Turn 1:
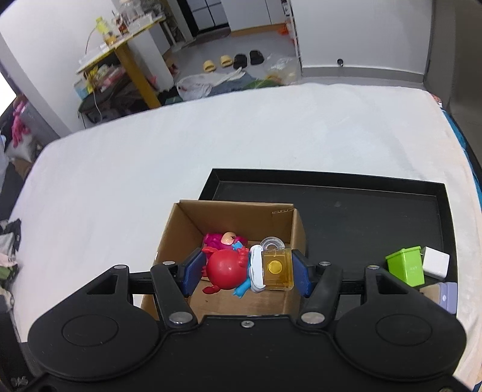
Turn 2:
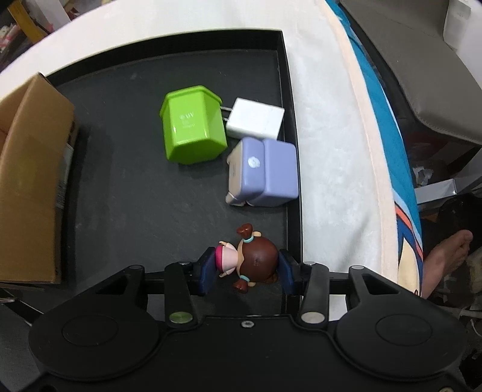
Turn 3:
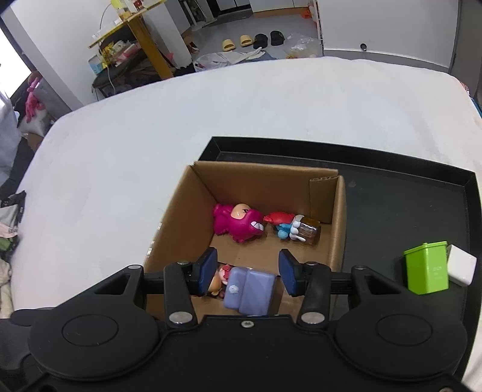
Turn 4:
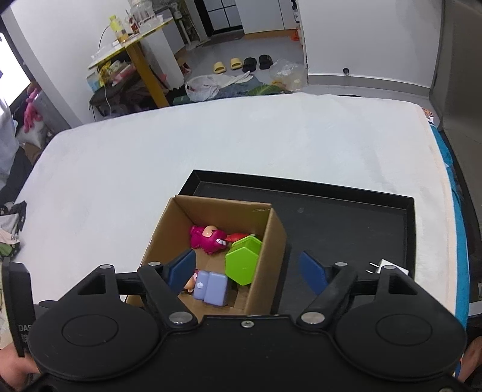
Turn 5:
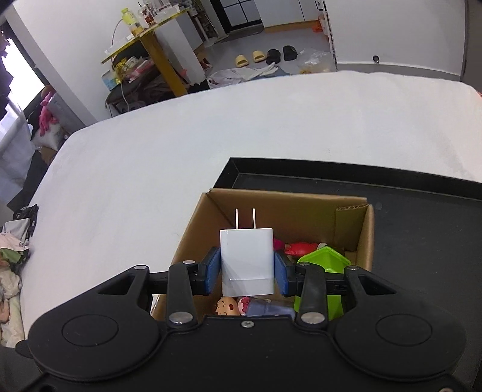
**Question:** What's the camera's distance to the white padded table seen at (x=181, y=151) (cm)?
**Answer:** 44.8 centimeters

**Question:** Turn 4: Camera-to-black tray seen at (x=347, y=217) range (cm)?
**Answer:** 33.5 centimeters

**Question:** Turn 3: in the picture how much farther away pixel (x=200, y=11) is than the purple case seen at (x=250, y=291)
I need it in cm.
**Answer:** 195.6 centimeters

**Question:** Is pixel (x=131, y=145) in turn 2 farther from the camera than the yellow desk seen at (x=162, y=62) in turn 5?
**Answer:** no

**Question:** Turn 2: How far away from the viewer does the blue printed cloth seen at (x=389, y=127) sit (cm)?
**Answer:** 20.7 centimeters

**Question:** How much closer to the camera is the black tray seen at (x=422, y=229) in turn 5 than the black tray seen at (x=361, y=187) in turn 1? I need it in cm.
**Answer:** 12.0 centimeters

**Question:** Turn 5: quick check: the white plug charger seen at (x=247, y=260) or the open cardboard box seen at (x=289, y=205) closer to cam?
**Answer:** the white plug charger

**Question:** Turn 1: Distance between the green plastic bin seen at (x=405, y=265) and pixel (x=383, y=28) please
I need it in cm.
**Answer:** 141.9 centimeters

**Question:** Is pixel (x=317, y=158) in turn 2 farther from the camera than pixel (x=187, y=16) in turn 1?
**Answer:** no

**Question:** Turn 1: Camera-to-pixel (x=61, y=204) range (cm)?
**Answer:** 54.8 centimeters

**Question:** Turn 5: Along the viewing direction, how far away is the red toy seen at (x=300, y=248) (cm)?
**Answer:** 21.9 centimeters

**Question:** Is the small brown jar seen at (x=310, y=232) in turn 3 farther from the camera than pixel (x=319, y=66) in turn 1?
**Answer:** no

